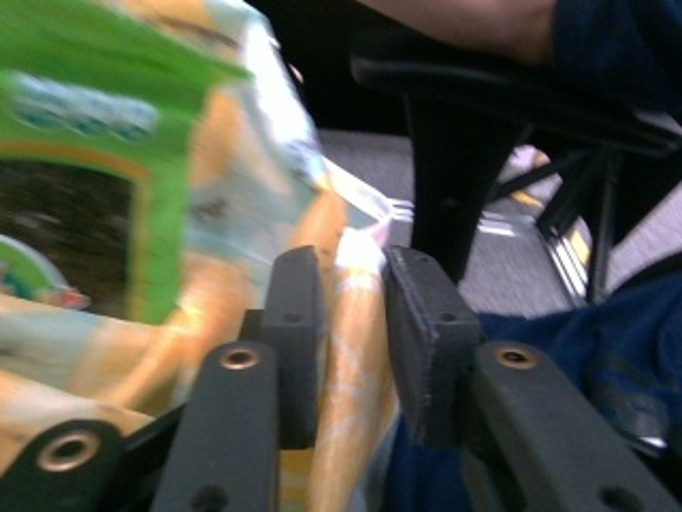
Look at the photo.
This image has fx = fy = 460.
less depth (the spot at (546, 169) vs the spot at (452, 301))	The spot at (452, 301).
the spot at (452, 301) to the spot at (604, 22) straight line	12.6 inches.
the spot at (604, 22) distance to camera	12.4 inches.
